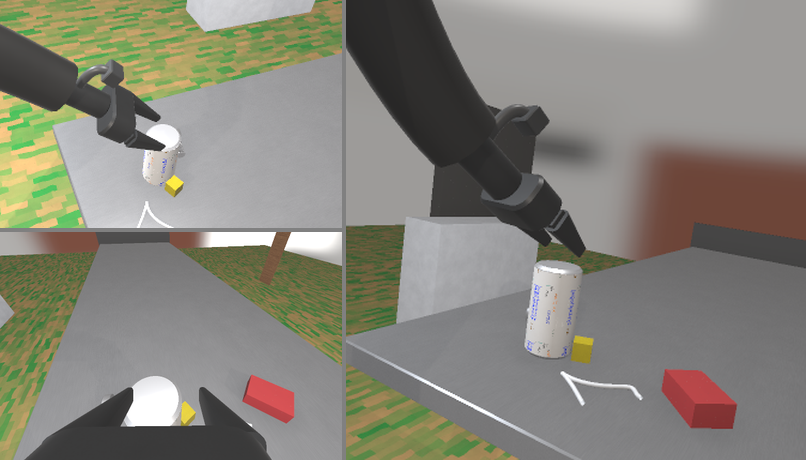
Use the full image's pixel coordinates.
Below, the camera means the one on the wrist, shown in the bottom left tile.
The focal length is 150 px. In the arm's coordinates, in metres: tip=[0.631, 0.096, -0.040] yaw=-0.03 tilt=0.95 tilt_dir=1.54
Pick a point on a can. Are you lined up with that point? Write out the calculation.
Can: pixel (155, 403)
Spot straight below the gripper: (167, 408)
Error right in the image ≈ -0.014 m
Error up in the image ≈ 0.006 m
Image right, in the arm's axes = (cos(yaw), sin(yaw)) = (cos(-0.03), sin(-0.03)) = (1.000, -0.030)
Image up, in the arm's axes = (-sin(yaw), cos(yaw)) = (0.030, 1.000)
Move = error right · image right + error up · image up = -0.014 · (1.000, -0.030) + 0.006 · (0.030, 1.000) = (-0.014, 0.006) m
New position = tip + move = (0.631, 0.096) + (-0.014, 0.006) = (0.617, 0.102) m
Distance to move = √((-0.014)² + 0.006²) = 0.015 m
Lined up (within 0.02 m)? 0.015 < 0.02, so yes
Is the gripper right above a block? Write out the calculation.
Block: pixel (187, 414)
Spot straight below the gripper: (167, 408)
Error right in the image ≈ 0.027 m
Error up in the image ≈ 0.032 m (as if seen from straight overhead; perspective puts the point's pixel below the landing spot)
Image right, in the arm's axes = (cos(yaw), sin(yaw)) = (cos(-0.03), sin(-0.03)) = (1.000, -0.030)
Image up, in the arm's axes = (-sin(yaw), cos(yaw)) = (0.030, 1.000)
Move = error right · image right + error up · image up = 0.027 · (1.000, -0.030) + 0.032 · (0.030, 1.000) = (0.028, 0.031) m
New position = tip + move = (0.631, 0.096) + (0.028, 0.031) = (0.659, 0.127) m
Distance to move = √(0.028² + 0.031²) = 0.042 m
Lined up (within 0.02 m)? 0.042 ≥ 0.02, so no
